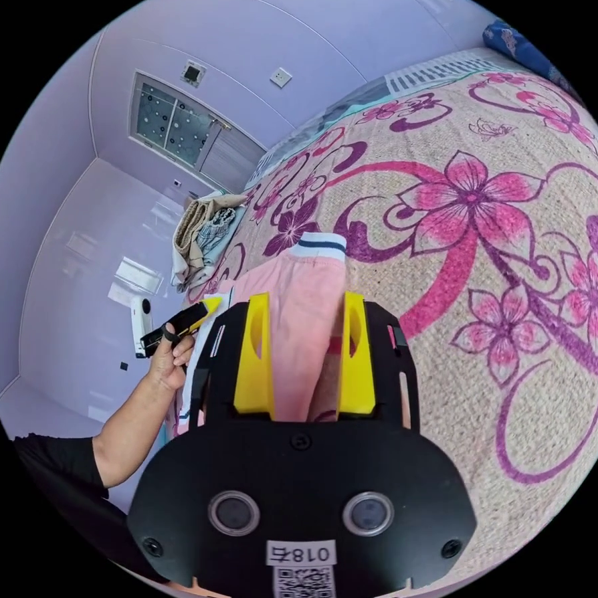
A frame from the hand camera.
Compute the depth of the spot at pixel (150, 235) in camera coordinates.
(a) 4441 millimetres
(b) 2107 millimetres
(b) 2107 millimetres
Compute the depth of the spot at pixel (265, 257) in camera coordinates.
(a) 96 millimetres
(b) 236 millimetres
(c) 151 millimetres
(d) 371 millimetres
(d) 371 millimetres
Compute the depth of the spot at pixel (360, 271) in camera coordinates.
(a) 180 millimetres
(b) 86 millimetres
(a) 180 millimetres
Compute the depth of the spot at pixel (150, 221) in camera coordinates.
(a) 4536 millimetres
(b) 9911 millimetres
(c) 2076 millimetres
(c) 2076 millimetres
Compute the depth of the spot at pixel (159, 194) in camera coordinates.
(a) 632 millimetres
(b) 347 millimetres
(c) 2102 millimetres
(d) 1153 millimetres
(c) 2102 millimetres
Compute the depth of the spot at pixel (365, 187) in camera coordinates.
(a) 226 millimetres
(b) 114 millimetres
(a) 226 millimetres
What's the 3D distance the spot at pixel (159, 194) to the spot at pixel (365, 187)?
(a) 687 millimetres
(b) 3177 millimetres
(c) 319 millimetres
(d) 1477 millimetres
(b) 3177 millimetres
